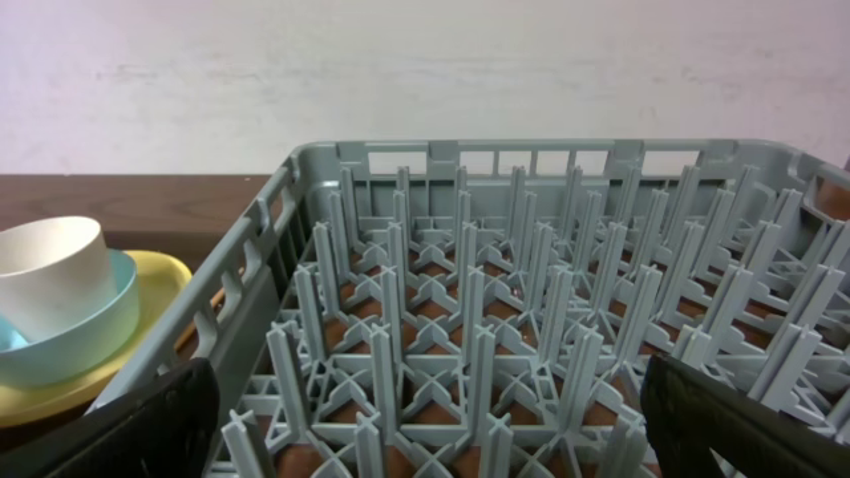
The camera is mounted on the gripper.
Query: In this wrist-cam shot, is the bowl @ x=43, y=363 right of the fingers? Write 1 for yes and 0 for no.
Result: 0
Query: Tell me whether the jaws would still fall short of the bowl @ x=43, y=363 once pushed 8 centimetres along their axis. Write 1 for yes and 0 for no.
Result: 1
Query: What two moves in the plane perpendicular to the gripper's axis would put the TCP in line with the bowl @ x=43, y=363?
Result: left: 24.8 centimetres and down: 12.0 centimetres
